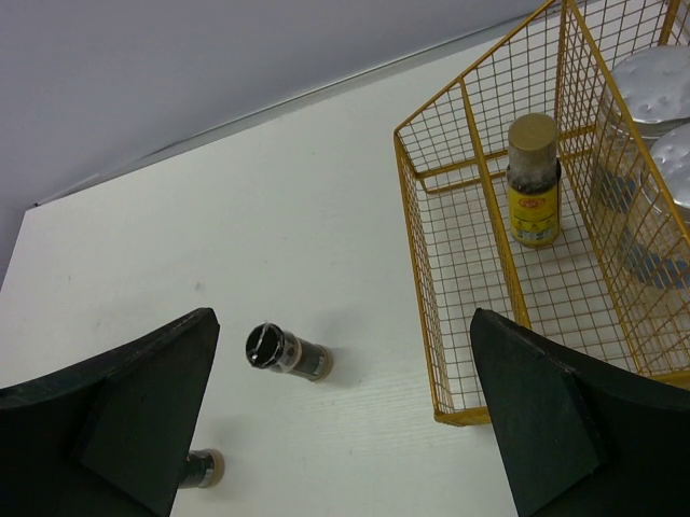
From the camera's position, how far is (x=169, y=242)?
0.642m

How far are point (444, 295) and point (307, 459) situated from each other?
0.217 metres

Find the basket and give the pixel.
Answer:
[431, 323]

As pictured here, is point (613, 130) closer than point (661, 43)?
Yes

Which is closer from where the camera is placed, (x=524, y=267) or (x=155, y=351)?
(x=155, y=351)

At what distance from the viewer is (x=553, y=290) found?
0.389 metres

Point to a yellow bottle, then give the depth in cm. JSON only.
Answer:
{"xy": [534, 183], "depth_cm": 28.9}

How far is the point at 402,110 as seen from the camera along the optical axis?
0.558 meters

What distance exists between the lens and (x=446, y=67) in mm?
557

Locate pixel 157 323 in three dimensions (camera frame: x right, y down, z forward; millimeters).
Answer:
(-254, 93, 586)

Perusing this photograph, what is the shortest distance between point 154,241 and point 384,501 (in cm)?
49.3

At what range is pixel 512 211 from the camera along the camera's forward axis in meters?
0.340

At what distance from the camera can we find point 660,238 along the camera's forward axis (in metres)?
0.239

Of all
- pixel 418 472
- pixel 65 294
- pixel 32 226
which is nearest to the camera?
pixel 418 472

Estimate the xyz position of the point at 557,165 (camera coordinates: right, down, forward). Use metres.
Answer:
(0.147, -0.062, 0.286)

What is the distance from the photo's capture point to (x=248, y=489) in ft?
1.447

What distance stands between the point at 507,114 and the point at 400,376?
0.319m

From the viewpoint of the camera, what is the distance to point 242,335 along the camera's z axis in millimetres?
521

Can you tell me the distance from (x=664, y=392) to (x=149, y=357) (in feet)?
0.346
